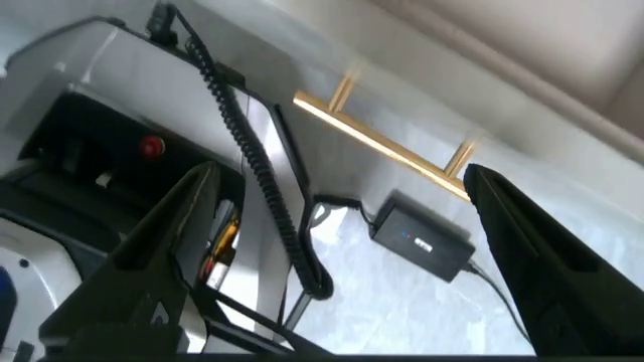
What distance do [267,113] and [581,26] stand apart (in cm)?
33.3

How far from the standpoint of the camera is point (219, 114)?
0.43 meters

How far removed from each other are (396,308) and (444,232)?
22.7cm

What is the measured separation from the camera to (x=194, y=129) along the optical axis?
438 mm

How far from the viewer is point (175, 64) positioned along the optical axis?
1.348 feet

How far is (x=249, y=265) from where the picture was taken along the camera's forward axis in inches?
18.72

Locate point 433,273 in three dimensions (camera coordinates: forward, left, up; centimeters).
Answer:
(72.6, -25.2, -20.4)

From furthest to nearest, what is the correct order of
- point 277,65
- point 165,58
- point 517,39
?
point 277,65, point 165,58, point 517,39

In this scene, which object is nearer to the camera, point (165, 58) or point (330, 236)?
point (165, 58)

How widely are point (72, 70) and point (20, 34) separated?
38.5cm

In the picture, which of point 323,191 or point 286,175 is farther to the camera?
point 323,191

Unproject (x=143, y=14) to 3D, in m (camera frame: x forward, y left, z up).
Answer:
(0.628, 0.343, 0.325)

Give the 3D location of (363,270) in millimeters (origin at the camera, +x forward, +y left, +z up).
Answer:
(756, -101, -207)

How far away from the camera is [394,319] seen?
31.10 inches

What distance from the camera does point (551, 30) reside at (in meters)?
0.29

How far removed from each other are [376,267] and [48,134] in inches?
25.38

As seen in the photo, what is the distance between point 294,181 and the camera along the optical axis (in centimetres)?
44.8

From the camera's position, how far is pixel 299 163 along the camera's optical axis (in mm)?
449

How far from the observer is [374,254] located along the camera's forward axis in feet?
2.44

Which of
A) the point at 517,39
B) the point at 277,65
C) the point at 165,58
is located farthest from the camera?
the point at 277,65

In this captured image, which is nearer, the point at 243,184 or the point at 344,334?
the point at 243,184

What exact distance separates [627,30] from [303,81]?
48.6 cm

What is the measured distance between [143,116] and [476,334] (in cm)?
84.3
